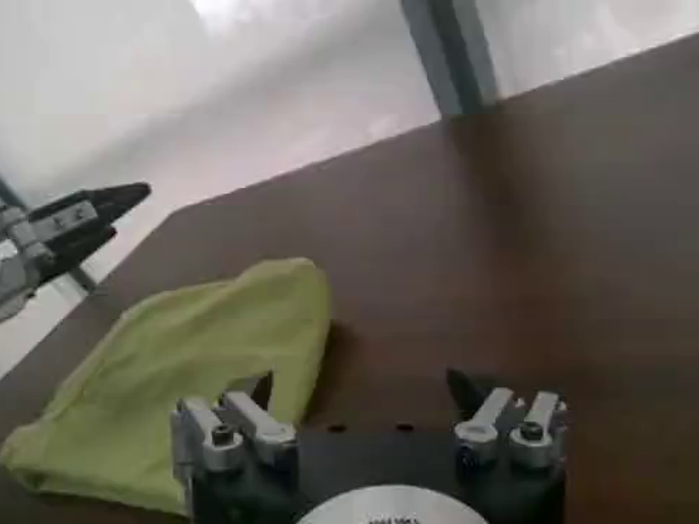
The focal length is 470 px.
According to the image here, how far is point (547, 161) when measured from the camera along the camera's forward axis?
1.390ft

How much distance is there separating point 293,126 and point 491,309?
649mm

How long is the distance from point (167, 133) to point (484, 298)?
80.8cm

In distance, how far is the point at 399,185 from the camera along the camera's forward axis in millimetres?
525

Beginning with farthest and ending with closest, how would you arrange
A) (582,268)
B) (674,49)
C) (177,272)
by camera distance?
(177,272) > (674,49) > (582,268)

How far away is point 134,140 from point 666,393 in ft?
3.262

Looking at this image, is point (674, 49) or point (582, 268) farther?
point (674, 49)

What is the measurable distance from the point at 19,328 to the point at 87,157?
800 mm

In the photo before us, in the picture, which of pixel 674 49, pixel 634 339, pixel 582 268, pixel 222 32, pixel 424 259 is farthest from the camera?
pixel 222 32

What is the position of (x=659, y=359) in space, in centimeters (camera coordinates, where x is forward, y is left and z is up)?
(22.4, -14.9, -4.7)

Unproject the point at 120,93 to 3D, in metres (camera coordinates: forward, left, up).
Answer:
(0.890, 0.445, 0.327)

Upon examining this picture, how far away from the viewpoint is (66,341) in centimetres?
59.7

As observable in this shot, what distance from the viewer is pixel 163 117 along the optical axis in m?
0.902

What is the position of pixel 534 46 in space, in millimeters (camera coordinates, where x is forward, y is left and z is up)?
(698, -276, 321)

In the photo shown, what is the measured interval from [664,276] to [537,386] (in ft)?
0.330

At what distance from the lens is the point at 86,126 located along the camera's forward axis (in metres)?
0.953

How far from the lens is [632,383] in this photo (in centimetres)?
22.0

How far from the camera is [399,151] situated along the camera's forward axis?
614mm

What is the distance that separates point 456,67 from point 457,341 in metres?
0.579

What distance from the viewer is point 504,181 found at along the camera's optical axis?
42.9 centimetres

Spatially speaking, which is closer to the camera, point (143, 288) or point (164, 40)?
point (143, 288)

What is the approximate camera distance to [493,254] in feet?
1.146

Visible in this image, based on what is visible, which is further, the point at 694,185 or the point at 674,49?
the point at 674,49
